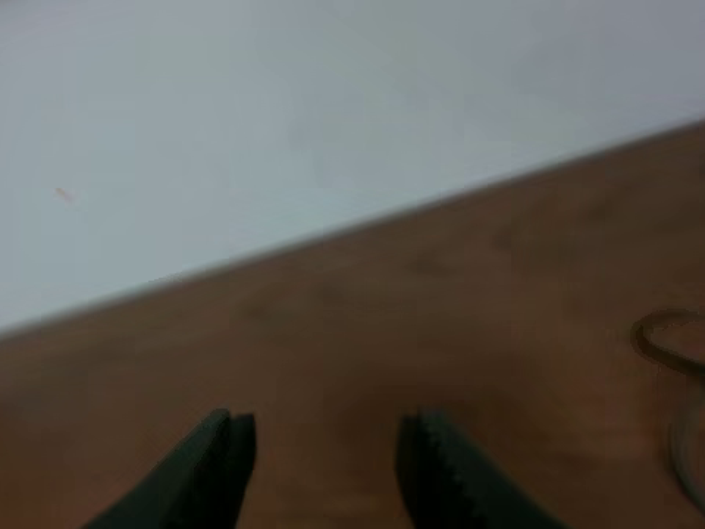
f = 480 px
What's the depth to the spot at pixel (15,238)?

About 56.3 centimetres.

The spot at pixel (59,234) — depth?

Looks like 56.9 centimetres.

Ranking the spot at pixel (11,122) and the spot at pixel (72,341) by distance from the camera, which comes out farther?

I'd go with the spot at pixel (72,341).

Is the gap between the camera and the spot at pixel (646,506) smaller than 70 centimetres? Answer yes or no.

Yes

